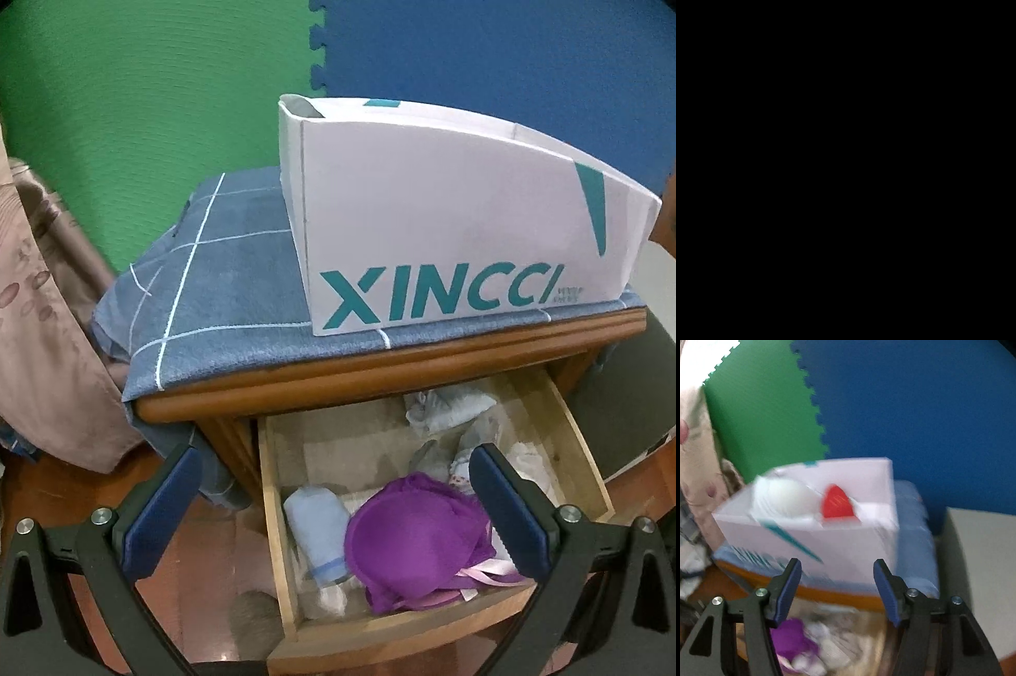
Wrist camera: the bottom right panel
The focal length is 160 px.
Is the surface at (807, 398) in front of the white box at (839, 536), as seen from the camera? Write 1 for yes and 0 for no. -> 0
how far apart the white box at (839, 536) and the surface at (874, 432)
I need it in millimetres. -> They're about 420 mm apart.
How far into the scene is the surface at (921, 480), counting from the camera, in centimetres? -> About 49.9 cm.
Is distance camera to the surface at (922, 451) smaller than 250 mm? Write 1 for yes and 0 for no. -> 0
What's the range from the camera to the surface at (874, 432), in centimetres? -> It's roughly 46.1 cm from the lens.
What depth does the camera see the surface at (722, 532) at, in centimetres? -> About 22.0 cm from the camera.
